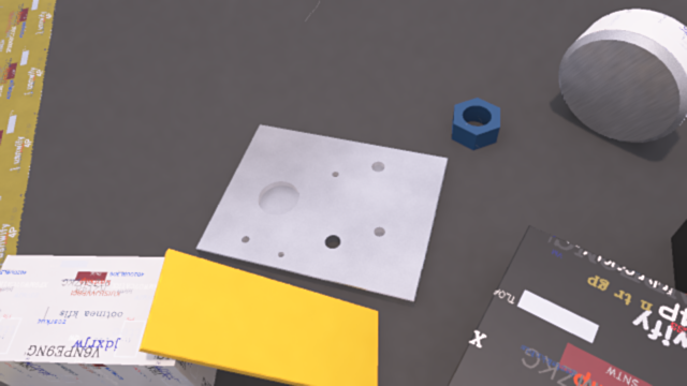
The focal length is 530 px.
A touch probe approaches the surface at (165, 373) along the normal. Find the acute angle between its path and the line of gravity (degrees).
Approx. 90 degrees
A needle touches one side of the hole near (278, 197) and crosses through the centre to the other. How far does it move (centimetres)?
Approx. 2.8 cm
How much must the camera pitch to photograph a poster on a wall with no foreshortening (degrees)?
Approx. 54 degrees
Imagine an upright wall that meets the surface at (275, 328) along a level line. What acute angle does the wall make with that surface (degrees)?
Approx. 55 degrees
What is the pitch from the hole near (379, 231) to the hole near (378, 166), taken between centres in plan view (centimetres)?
Approx. 5.3 cm
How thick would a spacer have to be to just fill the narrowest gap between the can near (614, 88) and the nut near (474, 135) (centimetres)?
Approx. 4.4 cm
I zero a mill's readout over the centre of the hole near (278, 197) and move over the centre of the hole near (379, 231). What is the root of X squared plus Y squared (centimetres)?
Approx. 7.3 cm
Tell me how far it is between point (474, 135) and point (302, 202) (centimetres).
Approx. 12.9 cm
